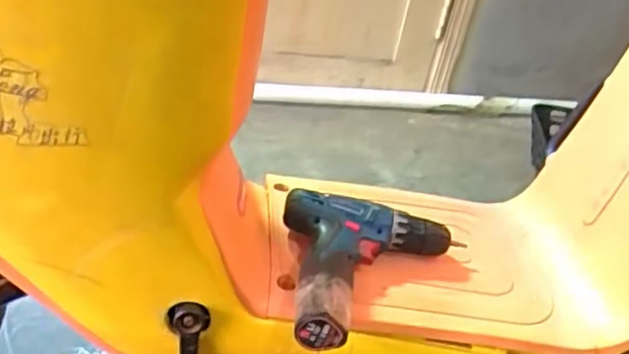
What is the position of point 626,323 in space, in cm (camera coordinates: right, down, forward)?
(31.1, 14.6, 63.4)

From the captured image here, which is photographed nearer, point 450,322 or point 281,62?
point 450,322

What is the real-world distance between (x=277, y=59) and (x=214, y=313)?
925mm

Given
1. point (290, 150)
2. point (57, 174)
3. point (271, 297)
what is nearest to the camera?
point (57, 174)

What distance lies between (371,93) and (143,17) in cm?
109.0

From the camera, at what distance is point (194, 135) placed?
0.517 m

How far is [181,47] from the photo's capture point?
47.2 centimetres

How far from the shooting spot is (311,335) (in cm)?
55.6

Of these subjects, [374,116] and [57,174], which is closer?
[57,174]

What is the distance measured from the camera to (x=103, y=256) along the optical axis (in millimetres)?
543

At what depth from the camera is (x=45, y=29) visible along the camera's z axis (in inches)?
16.81

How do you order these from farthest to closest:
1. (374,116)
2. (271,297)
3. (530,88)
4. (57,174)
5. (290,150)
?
(530,88) → (374,116) → (290,150) → (271,297) → (57,174)

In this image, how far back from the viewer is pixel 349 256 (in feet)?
2.044

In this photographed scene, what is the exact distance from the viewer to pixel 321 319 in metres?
0.548

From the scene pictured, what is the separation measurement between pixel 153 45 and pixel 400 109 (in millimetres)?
1085

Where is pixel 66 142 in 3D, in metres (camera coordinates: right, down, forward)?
(-0.188, -0.026, 0.476)

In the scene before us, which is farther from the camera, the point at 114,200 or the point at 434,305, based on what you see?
the point at 434,305

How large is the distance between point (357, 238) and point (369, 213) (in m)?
0.030

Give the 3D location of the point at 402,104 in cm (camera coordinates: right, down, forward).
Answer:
(20.9, -17.2, 150.1)

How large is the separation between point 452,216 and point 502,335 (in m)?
0.196

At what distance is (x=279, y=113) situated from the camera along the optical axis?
1408mm

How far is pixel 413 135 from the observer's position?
1417mm

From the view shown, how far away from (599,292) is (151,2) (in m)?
0.527
